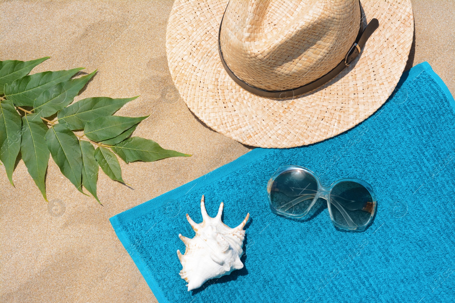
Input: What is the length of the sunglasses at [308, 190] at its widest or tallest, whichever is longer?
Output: around 14.4cm
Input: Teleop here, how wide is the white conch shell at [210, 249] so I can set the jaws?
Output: around 9.0cm
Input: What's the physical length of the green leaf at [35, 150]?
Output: around 11.6cm
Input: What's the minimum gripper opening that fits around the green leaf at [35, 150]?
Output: around 3.6cm
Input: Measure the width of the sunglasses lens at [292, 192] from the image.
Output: around 6.8cm
